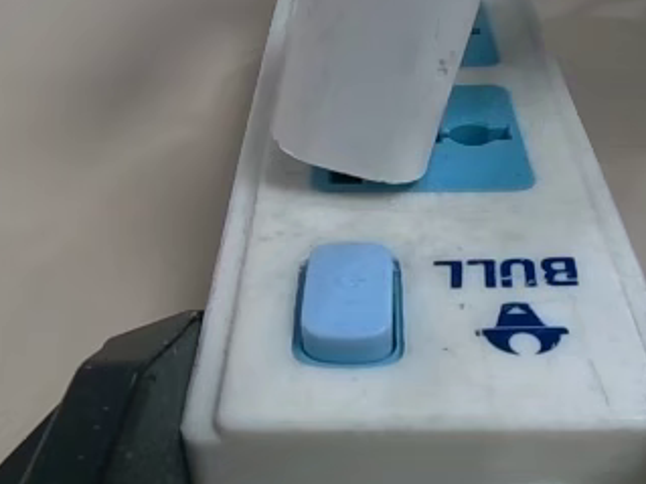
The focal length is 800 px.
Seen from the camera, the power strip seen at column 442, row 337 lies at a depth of 9 centimeters.
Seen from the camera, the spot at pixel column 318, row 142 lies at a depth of 11 centimeters.
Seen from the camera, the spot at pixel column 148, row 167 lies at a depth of 18 centimeters.
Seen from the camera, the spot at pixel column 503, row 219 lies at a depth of 11 centimeters.
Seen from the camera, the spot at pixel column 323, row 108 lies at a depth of 11 centimeters.
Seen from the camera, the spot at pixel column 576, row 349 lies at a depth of 9 centimeters.
